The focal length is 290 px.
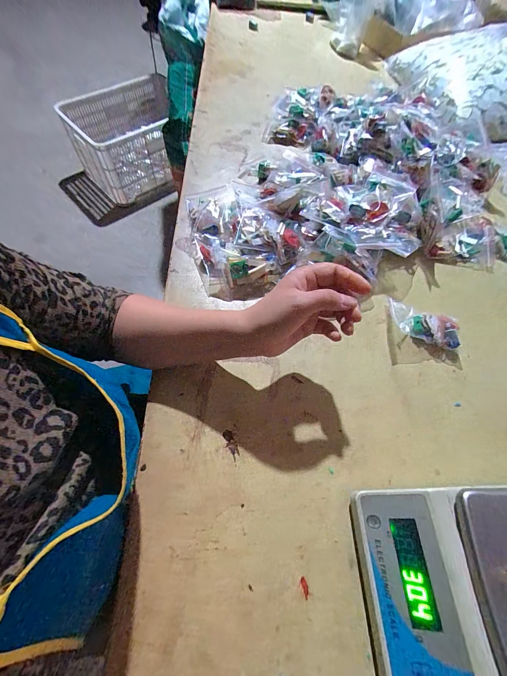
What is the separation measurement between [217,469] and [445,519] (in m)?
0.239

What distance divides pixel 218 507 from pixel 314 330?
23.6 cm

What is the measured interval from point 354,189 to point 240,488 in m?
0.533

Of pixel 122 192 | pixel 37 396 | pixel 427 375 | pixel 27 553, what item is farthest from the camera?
pixel 122 192

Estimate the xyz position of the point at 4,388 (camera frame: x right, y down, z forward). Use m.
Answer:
(-0.180, 0.036, 0.209)

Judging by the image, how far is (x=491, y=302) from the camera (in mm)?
478

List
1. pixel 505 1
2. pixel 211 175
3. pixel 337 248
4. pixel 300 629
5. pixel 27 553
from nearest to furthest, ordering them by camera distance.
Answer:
pixel 27 553 < pixel 300 629 < pixel 337 248 < pixel 211 175 < pixel 505 1

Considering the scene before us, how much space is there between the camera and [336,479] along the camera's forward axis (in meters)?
0.345

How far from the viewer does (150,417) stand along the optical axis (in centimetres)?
36.7

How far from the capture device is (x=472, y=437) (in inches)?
14.88

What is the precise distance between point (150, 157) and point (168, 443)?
5.221 feet

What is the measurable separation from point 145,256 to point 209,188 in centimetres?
108.7

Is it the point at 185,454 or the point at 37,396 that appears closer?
the point at 37,396

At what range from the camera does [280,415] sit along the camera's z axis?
14.88 inches

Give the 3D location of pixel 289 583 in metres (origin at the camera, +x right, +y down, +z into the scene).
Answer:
(0.037, 0.253, 0.299)

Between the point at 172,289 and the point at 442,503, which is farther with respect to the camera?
the point at 172,289

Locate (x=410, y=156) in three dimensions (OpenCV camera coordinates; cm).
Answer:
(29.1, -33.6, 53.6)

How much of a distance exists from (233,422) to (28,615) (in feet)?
0.805

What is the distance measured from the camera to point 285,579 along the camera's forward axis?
301mm

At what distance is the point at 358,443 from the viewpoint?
0.368 m

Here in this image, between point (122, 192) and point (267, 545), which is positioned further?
point (122, 192)

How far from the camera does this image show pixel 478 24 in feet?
2.812

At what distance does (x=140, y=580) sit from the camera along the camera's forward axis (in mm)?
294
